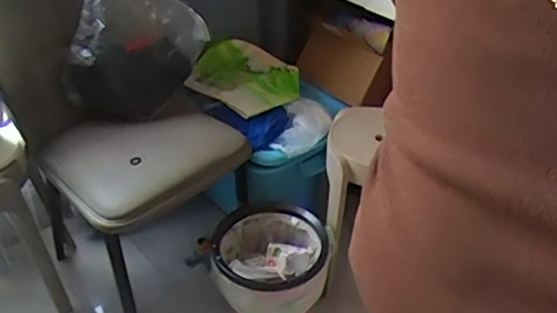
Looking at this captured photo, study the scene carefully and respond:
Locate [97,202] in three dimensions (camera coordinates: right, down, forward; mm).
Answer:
(-372, 95, 1183)

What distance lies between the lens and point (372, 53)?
5.358 ft

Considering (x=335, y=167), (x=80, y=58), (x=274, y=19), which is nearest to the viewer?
(x=80, y=58)

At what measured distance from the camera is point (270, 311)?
4.085 ft

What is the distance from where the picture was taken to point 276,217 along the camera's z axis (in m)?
1.417

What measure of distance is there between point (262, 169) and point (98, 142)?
0.386m

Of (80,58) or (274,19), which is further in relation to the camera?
(274,19)

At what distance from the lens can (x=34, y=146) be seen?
1308mm

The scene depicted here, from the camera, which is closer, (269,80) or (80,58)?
(80,58)

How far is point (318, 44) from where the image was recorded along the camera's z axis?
68.76 inches

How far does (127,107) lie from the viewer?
4.526 ft

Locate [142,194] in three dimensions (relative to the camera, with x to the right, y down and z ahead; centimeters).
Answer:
(-29.0, 8.2, 122.8)

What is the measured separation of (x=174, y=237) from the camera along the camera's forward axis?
5.511ft

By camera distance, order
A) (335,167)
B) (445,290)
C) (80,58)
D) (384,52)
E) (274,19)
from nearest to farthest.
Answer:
(445,290) → (80,58) → (335,167) → (384,52) → (274,19)

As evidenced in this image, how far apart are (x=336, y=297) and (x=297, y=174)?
33.2 cm

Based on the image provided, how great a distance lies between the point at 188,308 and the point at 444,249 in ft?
4.281

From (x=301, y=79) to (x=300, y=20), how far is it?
25.5cm

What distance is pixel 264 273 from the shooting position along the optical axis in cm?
139.2

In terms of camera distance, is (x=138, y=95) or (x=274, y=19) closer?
(x=138, y=95)

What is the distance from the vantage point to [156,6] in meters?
1.299

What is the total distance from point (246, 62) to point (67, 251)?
2.460 ft

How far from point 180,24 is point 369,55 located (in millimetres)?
568

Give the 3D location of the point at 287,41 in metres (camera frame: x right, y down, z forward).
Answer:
(0.030, -0.366, 1.836)
